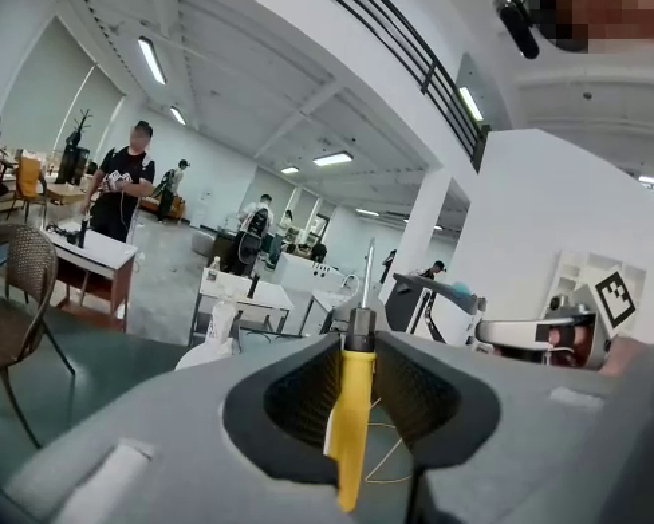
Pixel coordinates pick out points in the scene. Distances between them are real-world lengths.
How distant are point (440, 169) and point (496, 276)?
5.162ft

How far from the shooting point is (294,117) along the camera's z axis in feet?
8.08

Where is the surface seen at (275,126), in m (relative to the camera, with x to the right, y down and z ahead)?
(-1.067, -2.533, 3.339)

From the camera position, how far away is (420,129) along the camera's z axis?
164.3cm

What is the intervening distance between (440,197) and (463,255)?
99.0 cm

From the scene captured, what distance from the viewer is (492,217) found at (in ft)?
7.22

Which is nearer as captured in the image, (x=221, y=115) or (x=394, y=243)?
(x=221, y=115)

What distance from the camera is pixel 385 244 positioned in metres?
6.52

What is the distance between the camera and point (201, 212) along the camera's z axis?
5.07 meters

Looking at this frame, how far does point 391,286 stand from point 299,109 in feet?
8.29

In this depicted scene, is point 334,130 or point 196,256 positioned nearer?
point 334,130

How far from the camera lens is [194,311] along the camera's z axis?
53.15 inches

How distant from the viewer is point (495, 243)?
2125 mm

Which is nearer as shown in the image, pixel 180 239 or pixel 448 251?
pixel 180 239

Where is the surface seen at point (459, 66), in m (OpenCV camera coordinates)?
(2.010, -3.102, 1.869)

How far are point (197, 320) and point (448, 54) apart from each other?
4.50 metres

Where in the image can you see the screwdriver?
(349, 422)

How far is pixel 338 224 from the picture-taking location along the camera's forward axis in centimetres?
581.3
